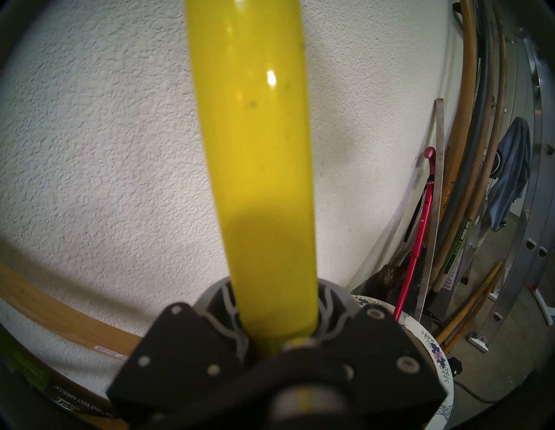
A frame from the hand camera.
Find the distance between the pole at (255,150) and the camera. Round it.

~6 cm

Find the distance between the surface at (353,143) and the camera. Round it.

~31 cm

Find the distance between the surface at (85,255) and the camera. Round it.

~16 cm

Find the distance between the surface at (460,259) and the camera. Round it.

~68 cm

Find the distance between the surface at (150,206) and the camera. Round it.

~18 cm

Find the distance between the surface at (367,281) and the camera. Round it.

~71 cm

